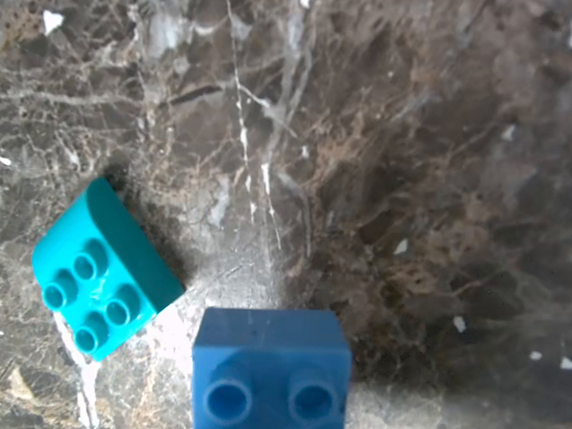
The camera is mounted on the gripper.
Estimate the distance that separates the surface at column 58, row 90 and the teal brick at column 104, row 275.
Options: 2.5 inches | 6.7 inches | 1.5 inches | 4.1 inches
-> 2.5 inches
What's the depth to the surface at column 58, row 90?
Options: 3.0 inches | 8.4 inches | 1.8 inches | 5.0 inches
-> 5.0 inches
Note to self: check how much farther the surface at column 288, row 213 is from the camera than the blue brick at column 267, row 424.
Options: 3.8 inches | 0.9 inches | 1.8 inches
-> 1.8 inches
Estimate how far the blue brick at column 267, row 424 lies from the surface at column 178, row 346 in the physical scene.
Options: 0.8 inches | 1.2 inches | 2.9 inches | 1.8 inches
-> 2.9 inches
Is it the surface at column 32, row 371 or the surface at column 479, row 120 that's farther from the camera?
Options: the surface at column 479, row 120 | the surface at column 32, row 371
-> the surface at column 32, row 371
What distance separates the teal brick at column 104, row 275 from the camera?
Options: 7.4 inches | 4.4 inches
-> 4.4 inches
